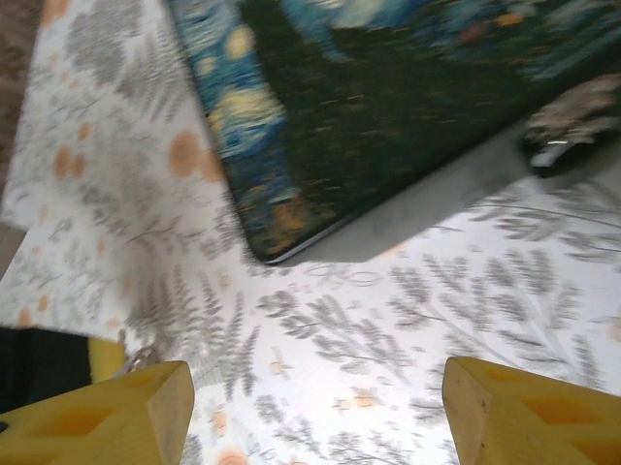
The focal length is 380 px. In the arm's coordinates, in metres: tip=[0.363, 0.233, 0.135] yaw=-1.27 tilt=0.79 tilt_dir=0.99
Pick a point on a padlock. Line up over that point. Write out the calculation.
Padlock: at (565, 136)
Going straight down, the gripper lands at: (442, 327)
Gap right in the image ≈ 0.059 m
Gap up in the image ≈ 0.069 m
Image right, in the arm's axes = (cos(yaw), sin(yaw)) = (cos(-1.27), sin(-1.27)) = (0.296, -0.955)
Image up, in the arm's axes = (-sin(yaw), cos(yaw)) = (0.955, 0.296)
Move = gap right × image right + gap up × image up = 0.059 × (0.296, -0.955) + 0.069 × (0.955, 0.296) = (0.083, -0.036) m
New position = tip + move = (0.363, 0.233) + (0.083, -0.036) = (0.446, 0.197) m
Distance to move = √(0.083² + (-0.036)²) = 0.090 m
Lined up to begin with (within 0.02 m)? 0.090 ≥ 0.02, so no
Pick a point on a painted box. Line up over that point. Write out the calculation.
Painted box: at (388, 116)
Going straight down, the gripper lands at: (442, 327)
Gap right in the image ≈ 0.009 m, after correcting for the viewing angle (in raw pixels, the point is left of the landing spot)
Gap up in the image ≈ 0.078 m
Image right, in the arm's axes = (cos(yaw), sin(yaw)) = (cos(-1.27), sin(-1.27)) = (0.296, -0.955)
Image up, in the arm's axes = (-sin(yaw), cos(yaw)) = (0.955, 0.296)
Move = gap right × image right + gap up × image up = 0.009 × (0.296, -0.955) + 0.078 × (0.955, 0.296) = (0.077, 0.014) m
New position = tip + move = (0.363, 0.233) + (0.077, 0.014) = (0.440, 0.247) m
Distance to move = √(0.077² + 0.014²) = 0.078 m
Lined up to begin with (within 0.02 m)? 0.078 ≥ 0.02, so no
